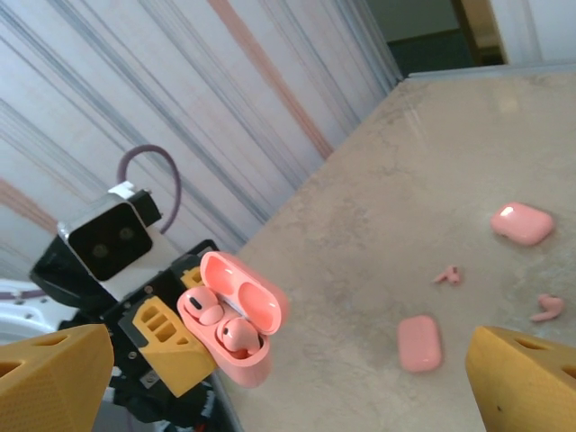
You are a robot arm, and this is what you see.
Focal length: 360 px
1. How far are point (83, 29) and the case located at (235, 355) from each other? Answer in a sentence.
The segment joining point (83, 29) and the case located at (235, 355) has a length of 0.67 metres.
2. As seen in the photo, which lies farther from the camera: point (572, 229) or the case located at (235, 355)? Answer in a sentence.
Of the two, point (572, 229) and the case located at (235, 355), the farther is point (572, 229).
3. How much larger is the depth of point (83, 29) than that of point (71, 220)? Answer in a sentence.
The range offset of point (83, 29) beyond point (71, 220) is 0.39 metres.
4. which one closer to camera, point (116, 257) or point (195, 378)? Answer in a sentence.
For point (116, 257) versus point (195, 378), closer to the camera is point (195, 378).
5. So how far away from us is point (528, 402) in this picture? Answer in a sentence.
The depth at point (528, 402) is 0.07 metres.
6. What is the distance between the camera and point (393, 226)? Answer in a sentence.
Measured from the camera, point (393, 226) is 0.54 metres away.
